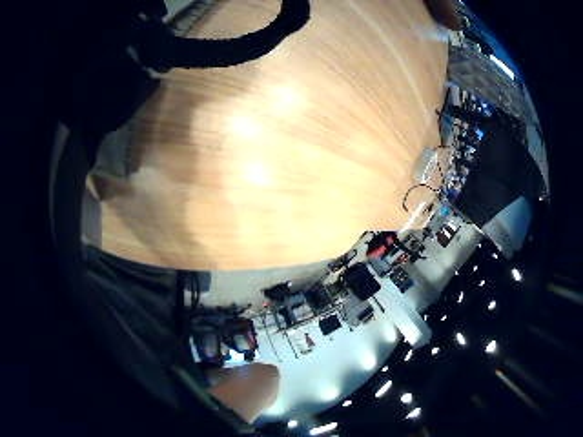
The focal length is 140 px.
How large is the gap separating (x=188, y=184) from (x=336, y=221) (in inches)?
7.15

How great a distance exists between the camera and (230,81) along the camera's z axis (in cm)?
7.0

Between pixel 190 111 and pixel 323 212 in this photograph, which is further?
pixel 323 212

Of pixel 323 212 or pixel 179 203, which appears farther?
pixel 323 212

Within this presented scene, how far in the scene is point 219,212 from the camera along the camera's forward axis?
0.380 feet

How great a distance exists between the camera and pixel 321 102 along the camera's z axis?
10.4 centimetres

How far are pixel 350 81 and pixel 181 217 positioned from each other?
0.198 m

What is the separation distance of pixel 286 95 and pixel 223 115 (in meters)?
0.049

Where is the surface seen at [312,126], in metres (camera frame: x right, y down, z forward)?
(0.016, -0.063, 0.113)

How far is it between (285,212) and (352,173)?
93 millimetres

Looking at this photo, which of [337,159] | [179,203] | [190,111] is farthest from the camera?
[337,159]

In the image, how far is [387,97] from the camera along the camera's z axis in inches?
4.87

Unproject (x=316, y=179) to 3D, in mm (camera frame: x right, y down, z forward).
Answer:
(23, -20, 143)

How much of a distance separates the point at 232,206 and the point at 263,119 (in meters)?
0.078

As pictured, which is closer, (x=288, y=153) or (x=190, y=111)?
(x=190, y=111)

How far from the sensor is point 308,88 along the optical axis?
0.094 meters

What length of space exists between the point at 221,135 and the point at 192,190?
4.9 cm

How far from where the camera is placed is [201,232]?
0.116 meters

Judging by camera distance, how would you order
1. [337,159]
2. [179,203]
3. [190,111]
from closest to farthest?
[190,111] < [179,203] < [337,159]

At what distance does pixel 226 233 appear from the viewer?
0.424 ft

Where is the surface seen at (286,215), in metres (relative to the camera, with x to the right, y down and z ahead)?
(-0.008, 0.018, 0.151)

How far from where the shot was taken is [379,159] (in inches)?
6.75

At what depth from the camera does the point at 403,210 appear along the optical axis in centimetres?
47.8
